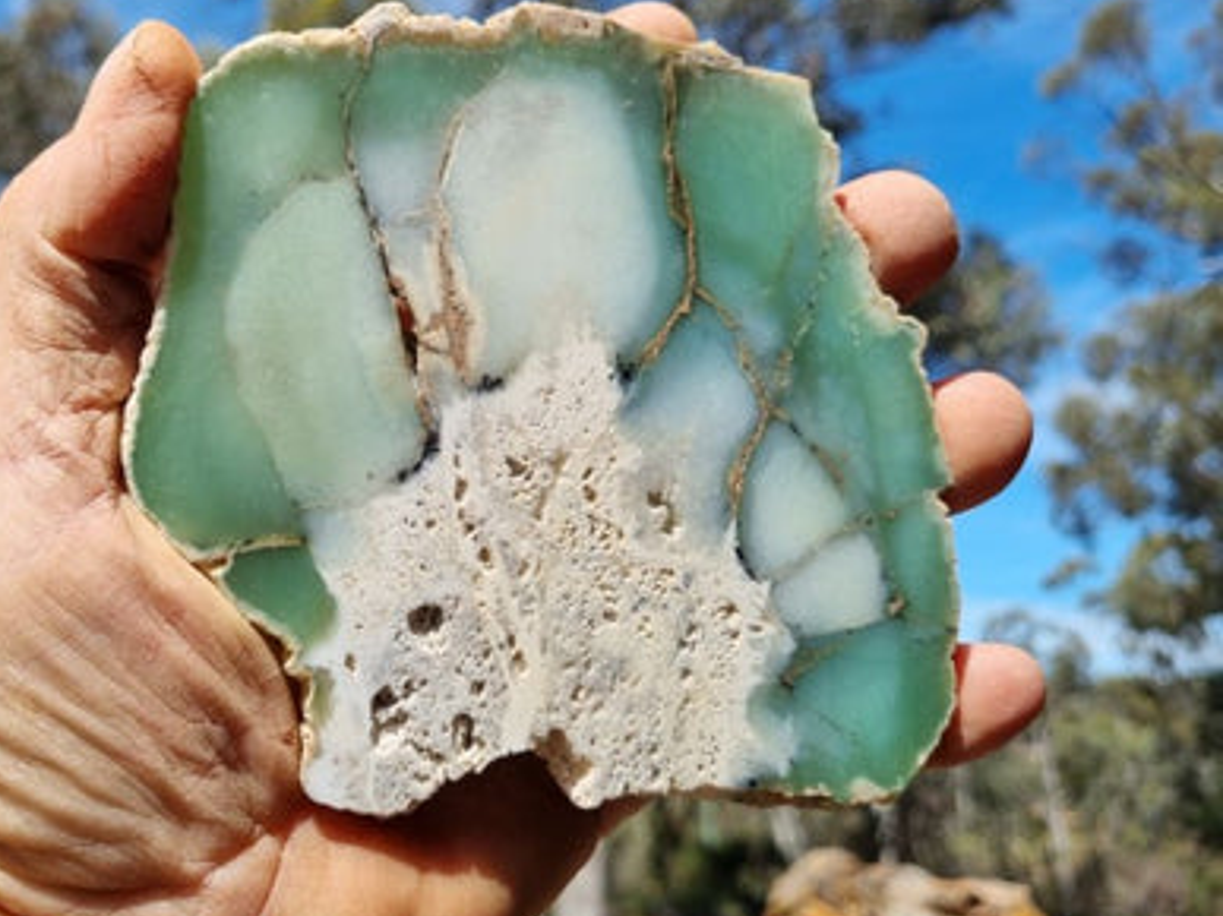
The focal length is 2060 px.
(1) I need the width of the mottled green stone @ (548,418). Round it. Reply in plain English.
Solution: Just about 0.10 meters.
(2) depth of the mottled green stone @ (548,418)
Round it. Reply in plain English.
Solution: About 0.28 meters.
